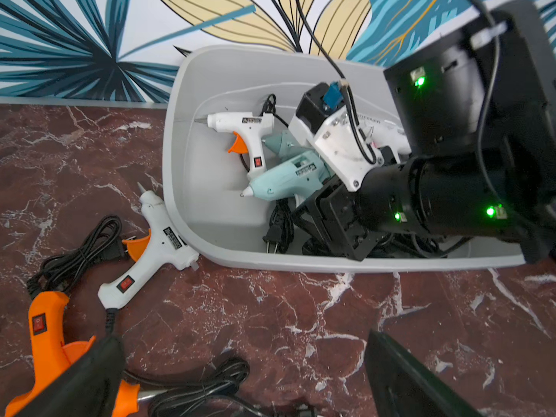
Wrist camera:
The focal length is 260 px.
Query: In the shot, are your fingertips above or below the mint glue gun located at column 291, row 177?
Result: Below.
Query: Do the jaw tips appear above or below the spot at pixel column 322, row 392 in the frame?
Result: Above.
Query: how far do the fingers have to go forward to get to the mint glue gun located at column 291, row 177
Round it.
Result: About 24 centimetres.
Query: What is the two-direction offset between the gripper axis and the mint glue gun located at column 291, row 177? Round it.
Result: 6 centimetres to the right / 4 centimetres down.
